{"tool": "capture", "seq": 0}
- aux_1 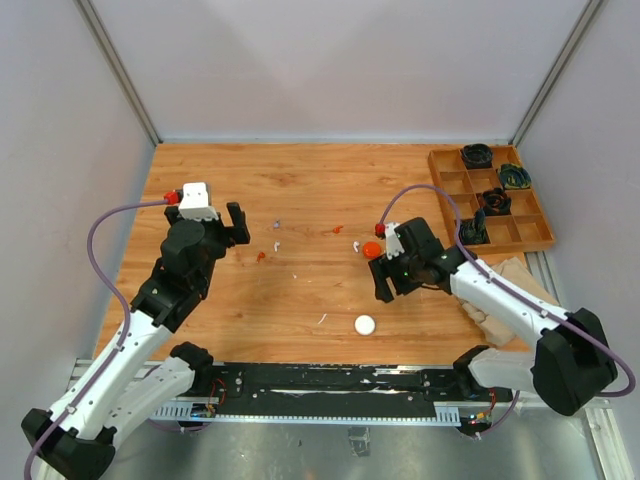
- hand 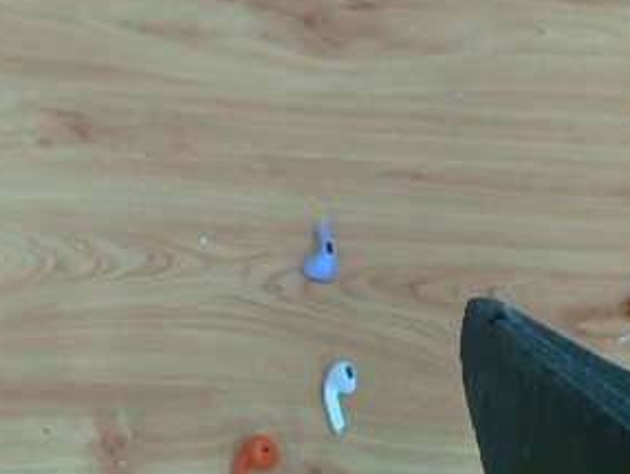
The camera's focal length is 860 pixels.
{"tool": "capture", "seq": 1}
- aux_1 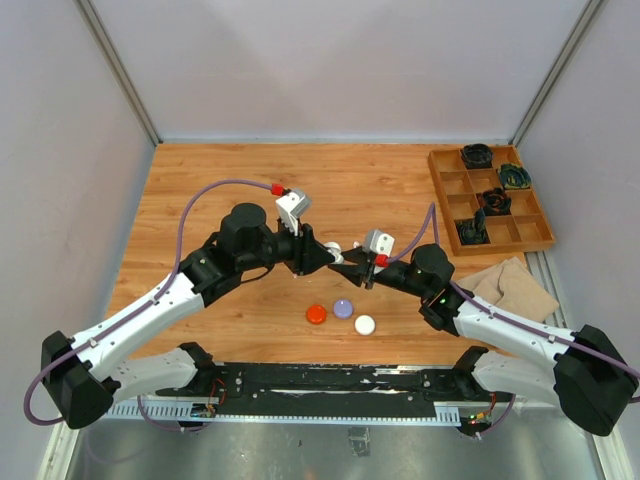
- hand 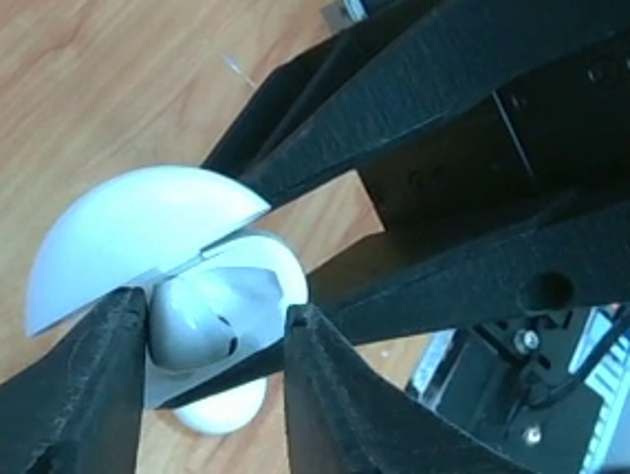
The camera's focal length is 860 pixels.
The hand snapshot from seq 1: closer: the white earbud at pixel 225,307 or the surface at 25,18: white earbud at pixel 225,307
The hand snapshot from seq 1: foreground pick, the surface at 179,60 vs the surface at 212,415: surface at 212,415
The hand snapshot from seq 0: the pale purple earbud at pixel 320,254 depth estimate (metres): 0.445
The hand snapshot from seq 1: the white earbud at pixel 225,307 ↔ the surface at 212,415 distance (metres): 0.243
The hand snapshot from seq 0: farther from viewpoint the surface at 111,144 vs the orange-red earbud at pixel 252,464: surface at 111,144
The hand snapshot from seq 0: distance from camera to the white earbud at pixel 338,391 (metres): 0.415
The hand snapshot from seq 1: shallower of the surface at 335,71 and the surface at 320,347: surface at 320,347
